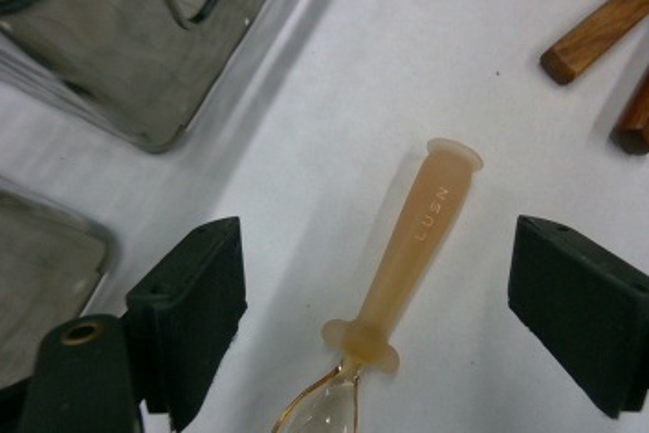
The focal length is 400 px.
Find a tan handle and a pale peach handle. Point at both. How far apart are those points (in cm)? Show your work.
Tan handle: pixel (591, 39), depth ≈ 15.6 cm
Pale peach handle: pixel (358, 336), depth ≈ 12.9 cm
Difference in the image plane ≈ 14.3 cm
Depth difference = 15.6 - 12.9 = 2.7 cm
Distance = √(difference in the image plane² + depth difference²) = √(14.3² + 2.7²) = 14.6 cm
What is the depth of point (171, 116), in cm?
13.6
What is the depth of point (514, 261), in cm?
9.7
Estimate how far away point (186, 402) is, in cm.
7.0
